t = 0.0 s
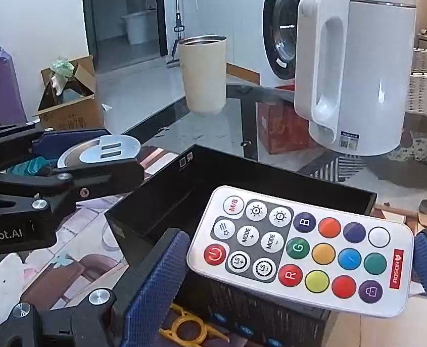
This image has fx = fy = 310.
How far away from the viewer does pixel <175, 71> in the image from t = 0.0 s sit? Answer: Pixel <175, 71> in the image from t = 0.0 s sits about 230.4 cm away.
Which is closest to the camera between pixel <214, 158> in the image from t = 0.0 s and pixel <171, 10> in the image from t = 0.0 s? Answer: It looks like pixel <214, 158> in the image from t = 0.0 s is nearer.
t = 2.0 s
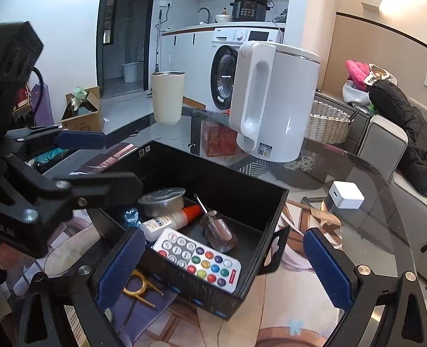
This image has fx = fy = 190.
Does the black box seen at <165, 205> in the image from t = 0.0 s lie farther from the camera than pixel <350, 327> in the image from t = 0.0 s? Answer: Yes.
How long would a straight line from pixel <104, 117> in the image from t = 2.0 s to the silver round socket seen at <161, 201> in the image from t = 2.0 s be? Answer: ~188.7 cm
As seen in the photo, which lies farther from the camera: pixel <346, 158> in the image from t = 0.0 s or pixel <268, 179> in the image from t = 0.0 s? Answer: Pixel <346, 158> in the image from t = 0.0 s is farther.
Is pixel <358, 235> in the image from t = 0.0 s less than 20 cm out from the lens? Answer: Yes.
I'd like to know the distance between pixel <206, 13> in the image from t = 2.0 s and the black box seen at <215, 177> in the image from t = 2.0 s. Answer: About 259.6 cm apart.
